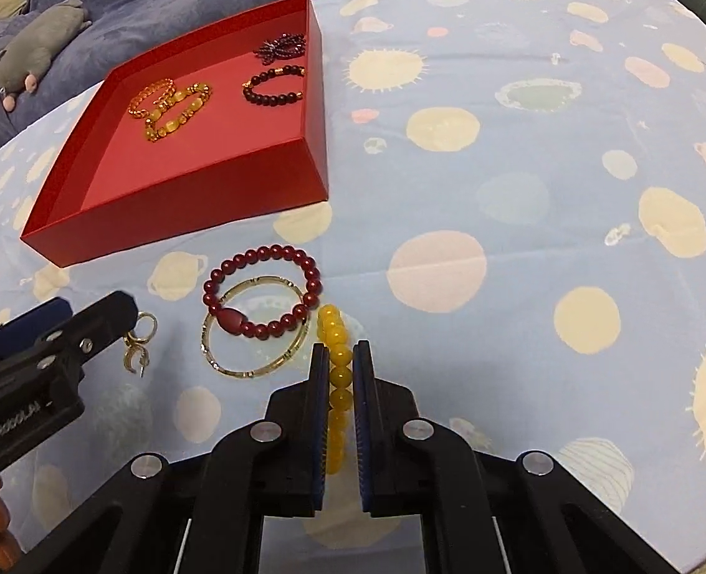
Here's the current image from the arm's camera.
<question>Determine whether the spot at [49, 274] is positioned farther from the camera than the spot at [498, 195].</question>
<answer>Yes.</answer>
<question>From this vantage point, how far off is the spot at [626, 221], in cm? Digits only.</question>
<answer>17.4</answer>
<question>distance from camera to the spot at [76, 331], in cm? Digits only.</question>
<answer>11.9</answer>
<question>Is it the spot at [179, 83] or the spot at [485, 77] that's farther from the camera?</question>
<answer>spot at [179, 83]</answer>
